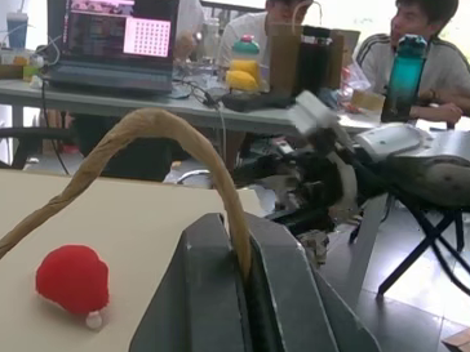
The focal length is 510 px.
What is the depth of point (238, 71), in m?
1.352
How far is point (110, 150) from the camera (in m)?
0.087
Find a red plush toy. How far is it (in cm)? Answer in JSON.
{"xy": [72, 276], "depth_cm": 43.3}
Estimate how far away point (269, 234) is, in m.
0.081
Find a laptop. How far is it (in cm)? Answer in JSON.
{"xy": [118, 35], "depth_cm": 142.9}
